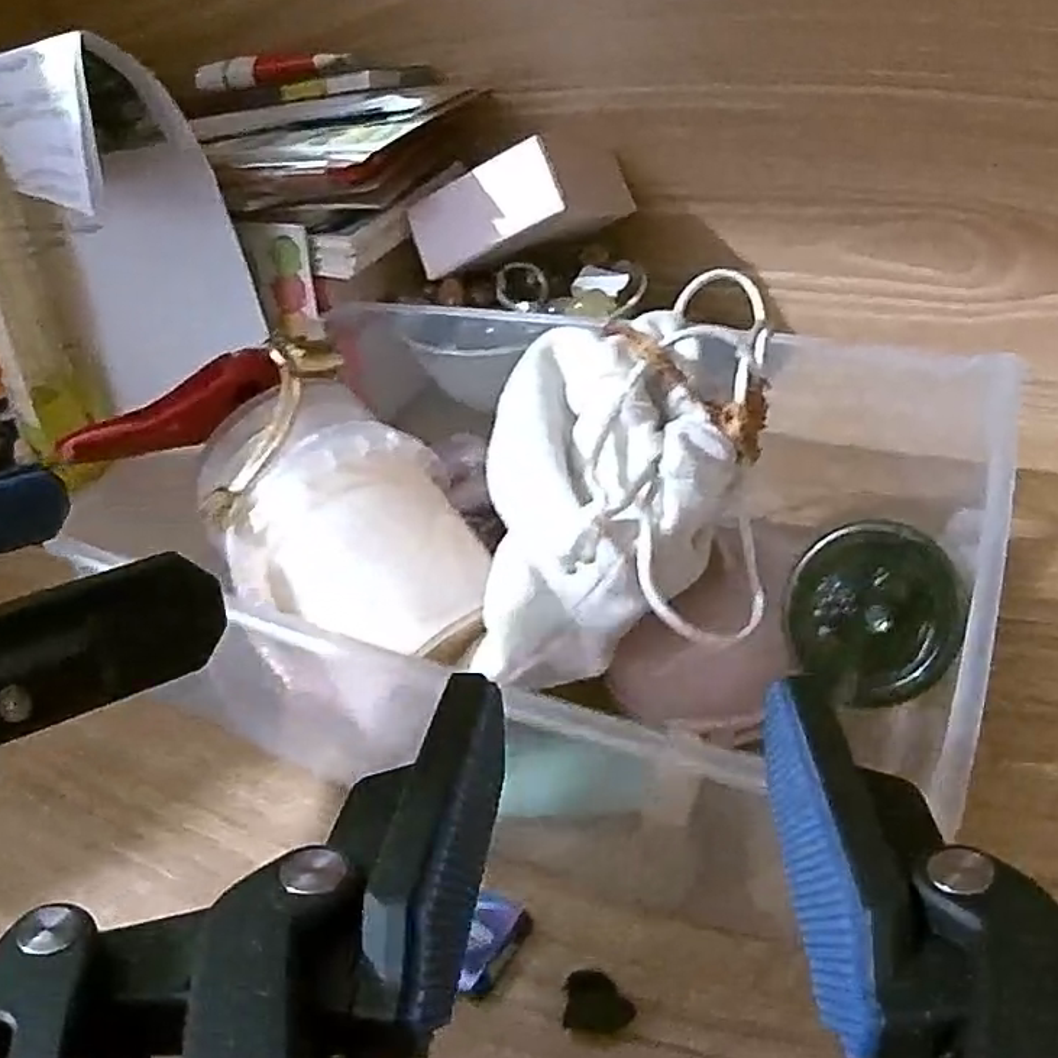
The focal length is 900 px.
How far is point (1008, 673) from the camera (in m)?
0.250
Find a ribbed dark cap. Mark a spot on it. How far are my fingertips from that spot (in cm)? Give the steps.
Where the fingertips would meet: pixel (634, 727), depth ≈ 12.9 cm
Ribbed dark cap: pixel (874, 601), depth ≈ 18.5 cm
Ahead = object depth − fingertip depth = 18.5 − 12.9 = 5.6 cm
Right of the fingertips ≈ 5.2 cm
Down from the fingertips ≈ -1.1 cm
Total distance = √(ahead² + right² + down²) = √(5.6² + 5.2² + (-1.1)²) = 7.7 cm
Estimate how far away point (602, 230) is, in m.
0.392
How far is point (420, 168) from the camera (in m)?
0.362
